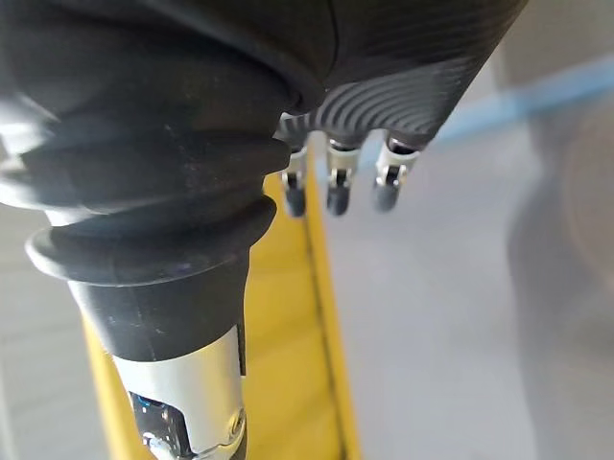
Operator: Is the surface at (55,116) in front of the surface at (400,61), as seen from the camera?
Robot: Yep.
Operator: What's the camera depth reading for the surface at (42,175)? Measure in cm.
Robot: Around 4.4 cm.
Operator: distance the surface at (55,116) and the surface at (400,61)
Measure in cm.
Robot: Around 6.5 cm.
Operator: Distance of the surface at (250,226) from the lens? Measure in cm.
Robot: Around 6.6 cm.
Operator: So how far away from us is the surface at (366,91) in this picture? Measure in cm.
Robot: Around 7.5 cm.
